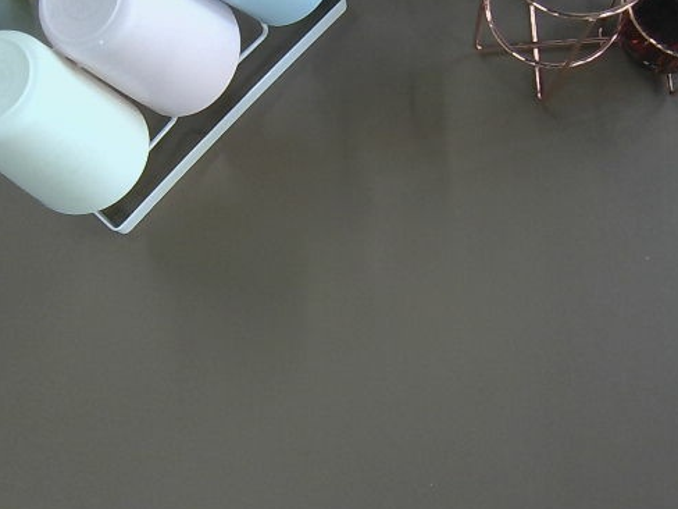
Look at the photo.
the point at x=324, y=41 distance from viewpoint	17.5 inches
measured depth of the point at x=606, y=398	15.4 inches
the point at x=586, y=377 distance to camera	15.5 inches
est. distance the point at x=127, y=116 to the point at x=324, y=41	6.4 inches
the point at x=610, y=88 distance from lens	16.5 inches
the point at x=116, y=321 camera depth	16.9 inches
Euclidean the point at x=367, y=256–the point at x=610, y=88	7.8 inches
